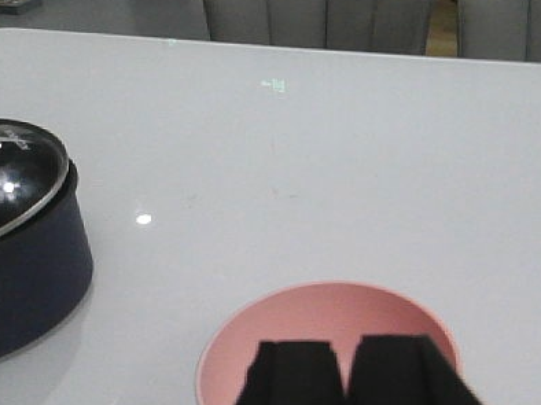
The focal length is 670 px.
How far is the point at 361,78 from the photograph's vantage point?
84.6cm

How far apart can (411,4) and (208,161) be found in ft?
2.359

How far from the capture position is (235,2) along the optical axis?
1390mm

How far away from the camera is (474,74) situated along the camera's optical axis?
831mm

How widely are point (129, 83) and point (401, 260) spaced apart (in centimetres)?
50.9

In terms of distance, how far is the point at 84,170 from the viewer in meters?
0.684

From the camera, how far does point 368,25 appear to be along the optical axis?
1354mm

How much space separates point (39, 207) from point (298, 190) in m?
0.244

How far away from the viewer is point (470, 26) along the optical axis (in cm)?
117.3

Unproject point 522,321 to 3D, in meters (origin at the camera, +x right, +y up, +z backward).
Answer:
(0.168, -0.080, -0.440)

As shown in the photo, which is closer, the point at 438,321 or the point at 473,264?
the point at 438,321

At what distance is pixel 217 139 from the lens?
0.727 m

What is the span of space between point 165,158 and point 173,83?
214 millimetres

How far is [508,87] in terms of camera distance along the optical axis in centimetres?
78.8

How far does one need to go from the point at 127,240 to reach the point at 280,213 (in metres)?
0.129

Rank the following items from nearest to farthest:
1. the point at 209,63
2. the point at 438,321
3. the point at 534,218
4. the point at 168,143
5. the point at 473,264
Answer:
the point at 438,321 → the point at 473,264 → the point at 534,218 → the point at 168,143 → the point at 209,63

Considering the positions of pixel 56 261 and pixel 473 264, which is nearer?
pixel 56 261

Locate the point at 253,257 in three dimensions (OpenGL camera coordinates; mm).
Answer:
(-13, -43, -532)

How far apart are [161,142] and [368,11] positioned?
759mm

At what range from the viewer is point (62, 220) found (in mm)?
456

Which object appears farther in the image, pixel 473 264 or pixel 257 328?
pixel 473 264

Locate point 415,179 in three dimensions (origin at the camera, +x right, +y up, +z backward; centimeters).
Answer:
(13.4, 2.2, -61.7)

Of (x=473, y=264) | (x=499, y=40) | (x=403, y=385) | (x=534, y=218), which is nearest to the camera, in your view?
(x=403, y=385)
